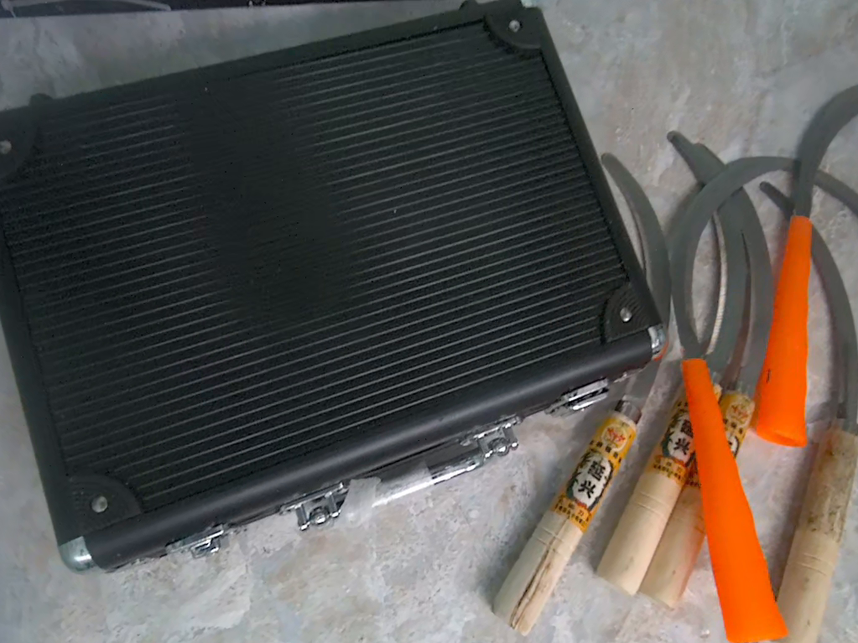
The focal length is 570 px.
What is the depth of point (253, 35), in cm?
35.6
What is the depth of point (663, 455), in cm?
32.5
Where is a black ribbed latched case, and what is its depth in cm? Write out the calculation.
Location: (312, 261)
Edge pixels: (11, 353), (597, 161)
Size in the image = √((597 - 11)² + (353 - 161)²) = 617 px
Physical size ≈ 29.1 cm
Distance = focal length · physical size / size in the image = 570 · 29.1 / 617 = 26.9 cm
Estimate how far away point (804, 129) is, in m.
0.403
